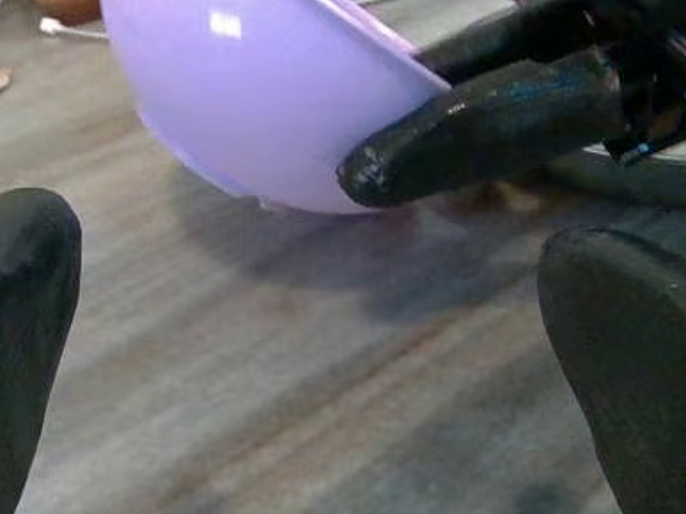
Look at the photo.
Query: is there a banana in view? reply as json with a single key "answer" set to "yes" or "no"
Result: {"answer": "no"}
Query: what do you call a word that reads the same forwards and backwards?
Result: it's called a palindrome.
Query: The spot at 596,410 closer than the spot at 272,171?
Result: Yes.
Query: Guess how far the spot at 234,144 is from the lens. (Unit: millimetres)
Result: 179 millimetres.
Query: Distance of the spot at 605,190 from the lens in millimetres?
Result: 251 millimetres.
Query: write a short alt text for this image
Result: a purple bowl gripped by black robot fingers over a wood-look surface.
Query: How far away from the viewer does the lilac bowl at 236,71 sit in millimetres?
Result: 162 millimetres.
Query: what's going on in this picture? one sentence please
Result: a black robotic gripper is holding a tilted light purple bowl above a streaky grey-brown surface, with two dark fingers of the camera's own gripper at the sides.
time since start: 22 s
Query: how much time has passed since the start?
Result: 22 seconds have passed since the start.
